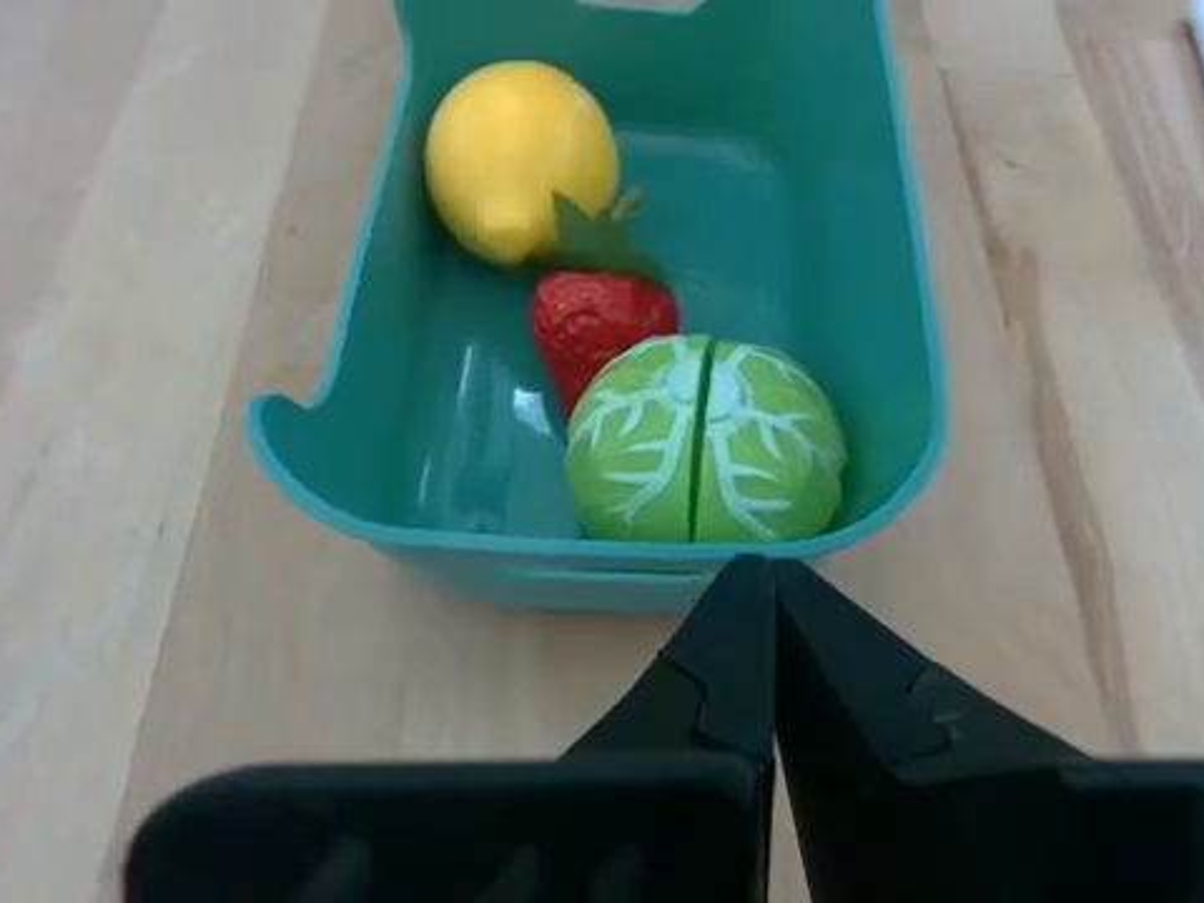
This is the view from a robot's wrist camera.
In the horizontal range covered by the lemon seen at (520, 129) and the tupperware seen at (748, 89), is the lemon seen at (520, 129) at the right or left end? -> left
If you rotated the image a half turn, which side of the tupperware seen at (748, 89) would the lemon seen at (520, 129) be on, right or left? -> right
